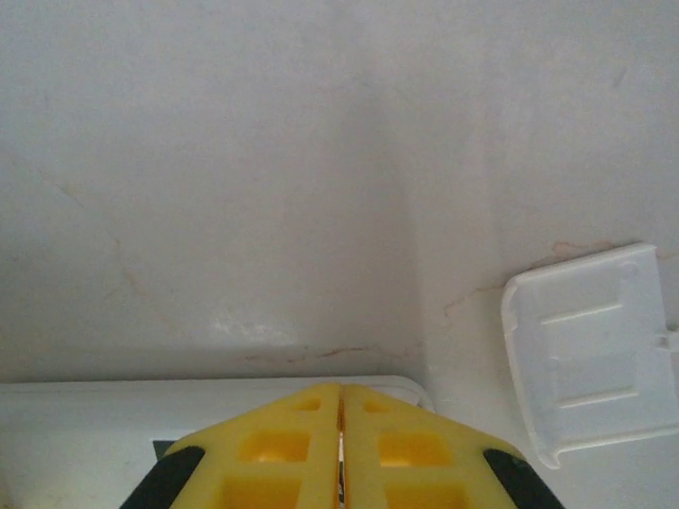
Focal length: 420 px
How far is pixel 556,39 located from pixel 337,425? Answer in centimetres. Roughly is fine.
8 centimetres.
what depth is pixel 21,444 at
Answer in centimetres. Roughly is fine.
11 centimetres.
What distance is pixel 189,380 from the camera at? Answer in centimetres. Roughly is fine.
11 centimetres.
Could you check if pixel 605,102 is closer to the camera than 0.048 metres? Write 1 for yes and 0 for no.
0
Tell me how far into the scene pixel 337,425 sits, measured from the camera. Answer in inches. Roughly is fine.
3 inches.
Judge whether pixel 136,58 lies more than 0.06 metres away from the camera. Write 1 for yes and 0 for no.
1
